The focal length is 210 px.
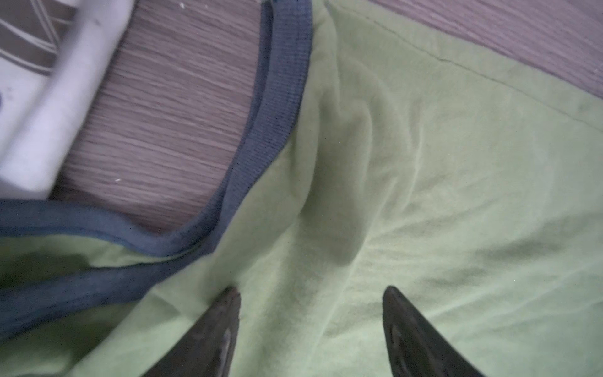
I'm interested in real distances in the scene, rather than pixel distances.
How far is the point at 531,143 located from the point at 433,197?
0.253 feet

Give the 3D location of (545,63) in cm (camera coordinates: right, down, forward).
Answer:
(15.3, -7.1, 13.4)

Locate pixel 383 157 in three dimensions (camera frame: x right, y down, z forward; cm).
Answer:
(4.4, -1.3, 11.8)

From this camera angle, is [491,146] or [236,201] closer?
[236,201]

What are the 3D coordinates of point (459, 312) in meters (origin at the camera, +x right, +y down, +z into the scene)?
(0.105, 0.083, 0.144)

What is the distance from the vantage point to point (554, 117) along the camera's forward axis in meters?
0.14

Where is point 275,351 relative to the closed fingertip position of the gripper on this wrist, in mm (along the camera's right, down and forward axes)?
(-15, 36, 22)

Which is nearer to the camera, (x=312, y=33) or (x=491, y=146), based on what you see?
(x=312, y=33)

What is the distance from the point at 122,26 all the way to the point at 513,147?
0.22m

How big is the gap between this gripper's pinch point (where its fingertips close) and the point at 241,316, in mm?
42

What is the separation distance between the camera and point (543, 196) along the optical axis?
14.2cm

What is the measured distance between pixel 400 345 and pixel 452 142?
0.348 ft

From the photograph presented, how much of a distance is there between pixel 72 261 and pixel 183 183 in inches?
2.35

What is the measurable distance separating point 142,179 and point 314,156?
86 mm

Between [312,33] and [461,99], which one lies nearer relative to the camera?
[312,33]

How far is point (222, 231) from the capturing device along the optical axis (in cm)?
10.4

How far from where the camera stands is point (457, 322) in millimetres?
145

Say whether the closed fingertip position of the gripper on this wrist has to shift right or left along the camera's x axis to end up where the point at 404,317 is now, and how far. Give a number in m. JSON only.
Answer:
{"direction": "right", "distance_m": 0.036}

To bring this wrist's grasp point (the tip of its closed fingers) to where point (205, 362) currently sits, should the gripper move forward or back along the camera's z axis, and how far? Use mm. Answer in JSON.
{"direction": "back", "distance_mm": 27}

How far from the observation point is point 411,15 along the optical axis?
11.4cm

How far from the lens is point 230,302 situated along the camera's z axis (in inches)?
3.35

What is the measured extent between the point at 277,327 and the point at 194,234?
0.07m

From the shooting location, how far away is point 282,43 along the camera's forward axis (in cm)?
10.1

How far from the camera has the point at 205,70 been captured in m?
0.10

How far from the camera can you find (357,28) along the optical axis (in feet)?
0.36
